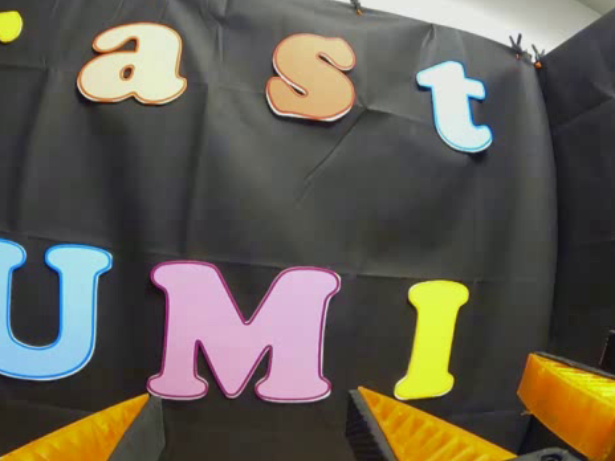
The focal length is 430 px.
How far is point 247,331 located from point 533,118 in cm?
101.4

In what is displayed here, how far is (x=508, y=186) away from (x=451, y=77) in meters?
0.36

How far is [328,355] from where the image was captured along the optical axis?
797 mm

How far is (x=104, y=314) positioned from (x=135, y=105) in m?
0.48

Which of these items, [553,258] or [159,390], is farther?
[553,258]

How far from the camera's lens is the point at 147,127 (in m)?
0.78

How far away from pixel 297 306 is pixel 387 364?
0.798 ft

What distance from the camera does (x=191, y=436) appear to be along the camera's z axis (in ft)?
2.26

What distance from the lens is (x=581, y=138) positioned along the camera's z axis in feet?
3.15

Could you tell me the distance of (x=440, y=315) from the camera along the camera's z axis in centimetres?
88.3

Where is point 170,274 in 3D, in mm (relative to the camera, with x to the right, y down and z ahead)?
(-248, 94, 738)

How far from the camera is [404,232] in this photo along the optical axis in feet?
2.97

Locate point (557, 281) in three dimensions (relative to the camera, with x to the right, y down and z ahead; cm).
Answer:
(67.0, 15.7, 98.3)

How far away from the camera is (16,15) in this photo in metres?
0.73

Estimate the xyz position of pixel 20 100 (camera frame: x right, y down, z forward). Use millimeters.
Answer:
(-594, -312, 701)

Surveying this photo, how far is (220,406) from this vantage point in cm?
71.9

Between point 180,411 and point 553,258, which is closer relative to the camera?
point 180,411

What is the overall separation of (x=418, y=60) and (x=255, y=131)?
0.53 m

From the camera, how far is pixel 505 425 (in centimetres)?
87.3

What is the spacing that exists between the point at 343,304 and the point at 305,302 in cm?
8.0
